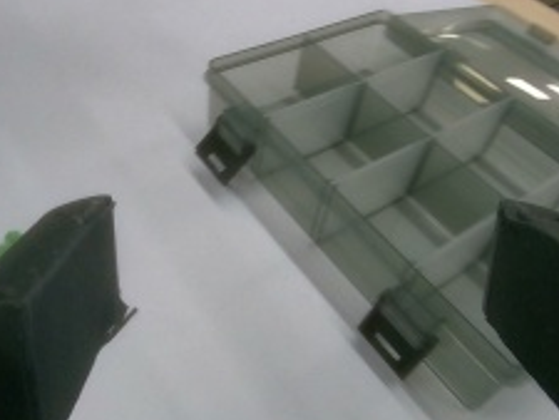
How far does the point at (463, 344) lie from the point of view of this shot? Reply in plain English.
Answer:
Its depth is about 0.192 meters.
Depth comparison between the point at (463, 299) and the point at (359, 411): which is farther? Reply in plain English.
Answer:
My answer is the point at (463, 299).
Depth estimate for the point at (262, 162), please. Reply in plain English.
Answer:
The camera is 0.260 meters from the point at (262, 162).
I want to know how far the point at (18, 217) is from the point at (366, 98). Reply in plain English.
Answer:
That's roughly 0.178 meters.
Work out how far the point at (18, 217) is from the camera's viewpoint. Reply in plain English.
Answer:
Close to 0.243 meters.
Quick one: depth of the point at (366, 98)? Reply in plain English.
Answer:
0.276 meters, roughly.
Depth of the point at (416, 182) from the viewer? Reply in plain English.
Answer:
Estimated at 0.273 meters.
